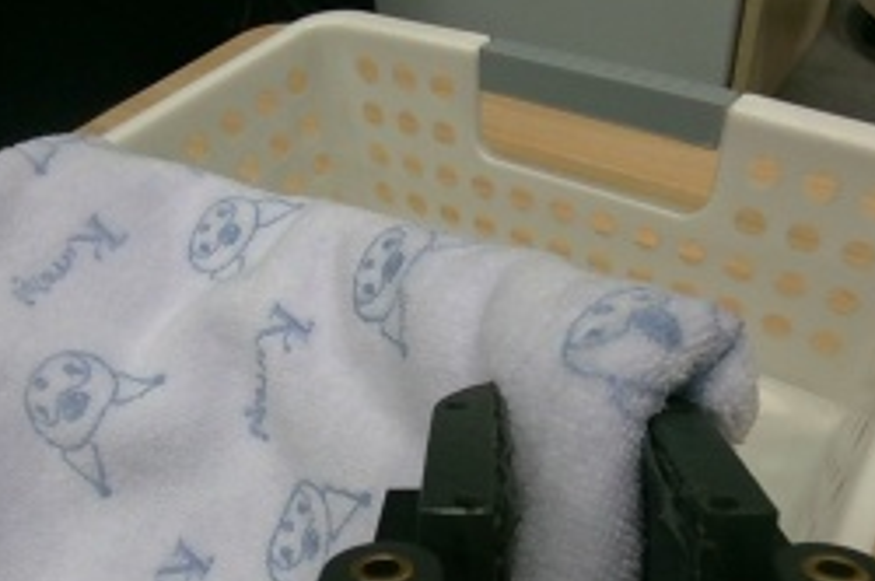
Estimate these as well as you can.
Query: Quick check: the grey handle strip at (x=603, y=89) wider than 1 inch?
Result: no
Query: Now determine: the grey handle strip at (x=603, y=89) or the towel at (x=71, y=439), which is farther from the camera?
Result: The grey handle strip sits farther back.
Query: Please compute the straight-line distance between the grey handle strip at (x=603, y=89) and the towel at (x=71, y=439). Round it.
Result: Somewhere around 0.16 meters.
